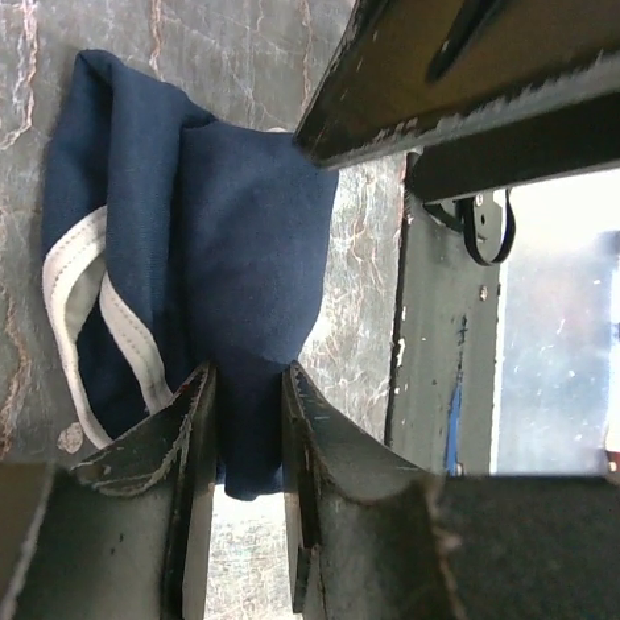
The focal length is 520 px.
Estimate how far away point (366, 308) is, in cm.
22.2
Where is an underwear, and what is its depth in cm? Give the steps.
Location: (206, 224)
Edge pixels: (41, 247), (319, 306)
Span in pixels = √((319 - 41)² + (306 - 247)²) = 284 px
Real span ≈ 7.2 cm
Depth = focal length · real span / span in pixels = 520 · 7.2 / 284 = 13.2 cm
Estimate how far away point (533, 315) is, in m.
0.38
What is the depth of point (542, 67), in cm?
8.4
